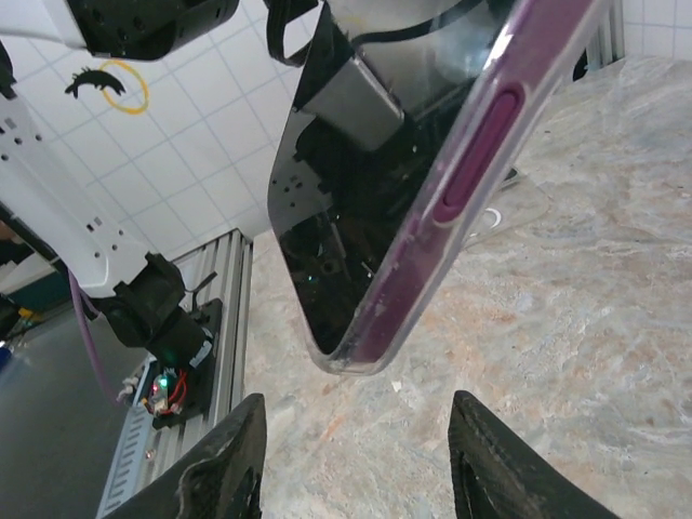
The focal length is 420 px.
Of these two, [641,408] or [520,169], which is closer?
[641,408]

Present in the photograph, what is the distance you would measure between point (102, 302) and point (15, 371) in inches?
19.05

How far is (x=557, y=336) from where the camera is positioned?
350 mm

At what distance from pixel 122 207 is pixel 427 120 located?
0.798 m

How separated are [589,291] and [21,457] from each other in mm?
697

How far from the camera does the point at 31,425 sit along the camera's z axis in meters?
0.589

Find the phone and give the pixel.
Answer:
(346, 205)

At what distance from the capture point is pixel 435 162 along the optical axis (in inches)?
2.36

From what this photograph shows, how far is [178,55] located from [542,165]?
54.7cm

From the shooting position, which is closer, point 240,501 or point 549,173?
point 240,501

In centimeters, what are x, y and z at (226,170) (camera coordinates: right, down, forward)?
(-21.6, -15.7, 73.9)

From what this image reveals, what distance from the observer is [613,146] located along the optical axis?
51.4 cm

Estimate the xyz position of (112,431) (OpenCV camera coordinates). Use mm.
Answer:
(-284, 206, 502)

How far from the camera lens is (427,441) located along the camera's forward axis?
1.076 ft

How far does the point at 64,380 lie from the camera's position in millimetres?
650

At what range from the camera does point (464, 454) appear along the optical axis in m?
0.082

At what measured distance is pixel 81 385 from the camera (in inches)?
24.18

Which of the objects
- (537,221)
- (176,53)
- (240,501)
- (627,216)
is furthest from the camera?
(176,53)
